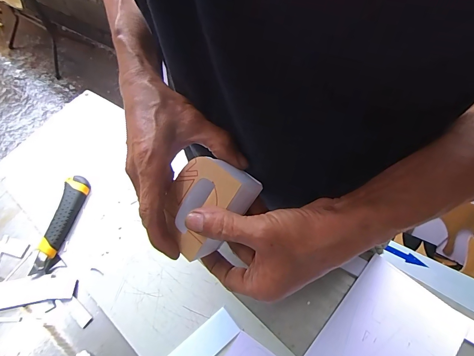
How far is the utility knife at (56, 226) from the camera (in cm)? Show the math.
Opposite edges: (81, 176), (40, 274)
True size across the line of sight ≈ 16.9 cm
Apparent size = √((81 − 40)² + (274 − 176)²) = 106 px
Focal length ≈ 290 px
Depth = focal length × true size / apparent size = 290 × 16.9 / 106 = 46.2 cm
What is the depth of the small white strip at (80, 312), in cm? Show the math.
Opposite edges: (69, 301), (88, 324)
True size across the line of sight ≈ 4.3 cm
Apparent size = √((88 − 69)² + (324 − 301)²) = 30 px
Depth = focal length × true size / apparent size = 290 × 4.3 / 30 = 41.6 cm
